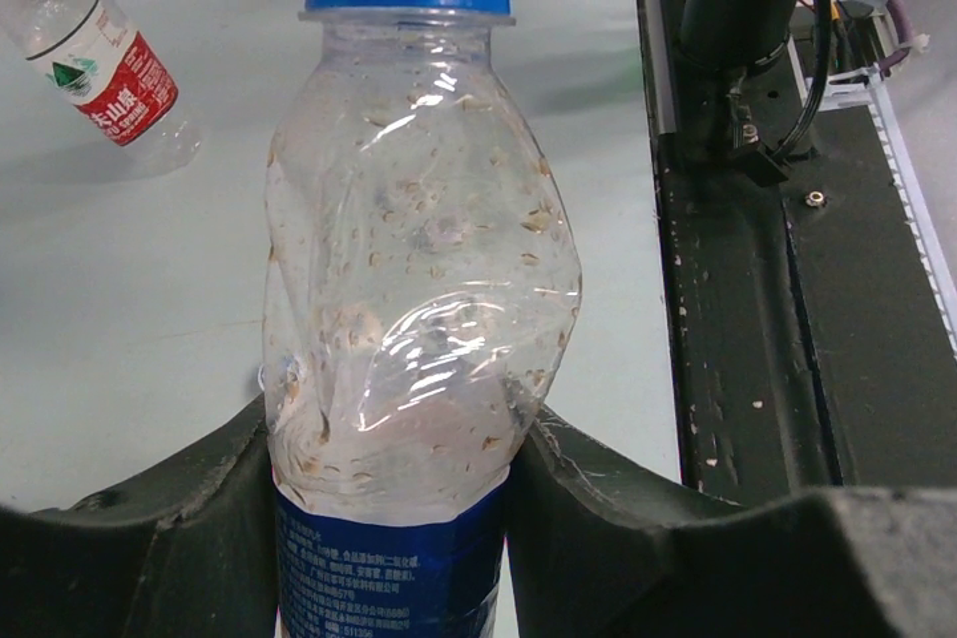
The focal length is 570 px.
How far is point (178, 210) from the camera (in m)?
0.451
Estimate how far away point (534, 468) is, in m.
0.094
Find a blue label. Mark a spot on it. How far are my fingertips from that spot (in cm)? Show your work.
Where the fingertips would meet: pixel (401, 388), depth ≈ 14.9 cm
Blue label: pixel (380, 581), depth ≈ 9.3 cm
Forward = object depth − fingertip depth = 9.3 − 14.9 = -5.6 cm
Right of the fingertips ≈ -0.2 cm
Down from the fingertips ≈ 2.5 cm
Straight-line distance = √(forward² + right² + down²) = √((-5.6)² + (-0.2)² + 2.5²) = 6.1 cm
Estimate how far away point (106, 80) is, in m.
0.392
